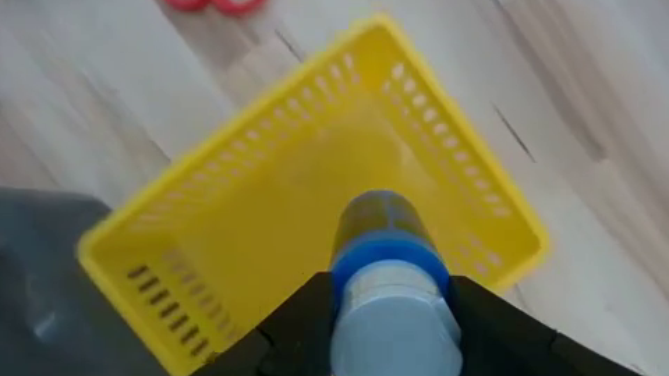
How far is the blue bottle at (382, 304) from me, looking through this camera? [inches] 3.4
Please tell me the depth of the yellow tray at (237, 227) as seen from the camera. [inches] 9.0
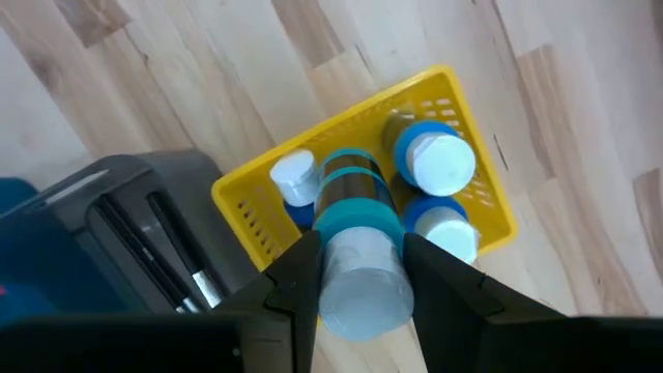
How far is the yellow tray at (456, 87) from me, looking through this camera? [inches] 7.1
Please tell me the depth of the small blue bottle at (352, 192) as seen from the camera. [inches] 4.9
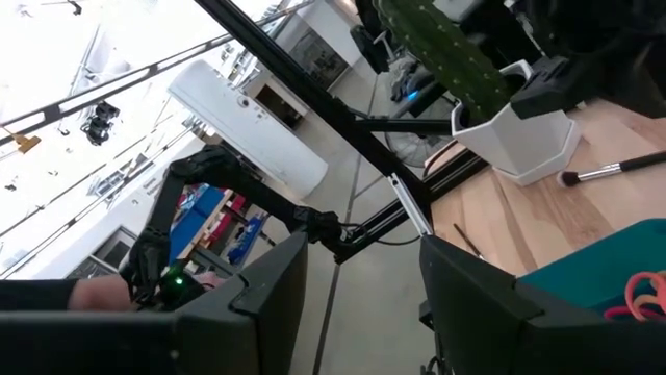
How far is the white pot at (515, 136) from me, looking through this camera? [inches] 18.5
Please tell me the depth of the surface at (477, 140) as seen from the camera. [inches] 19.6
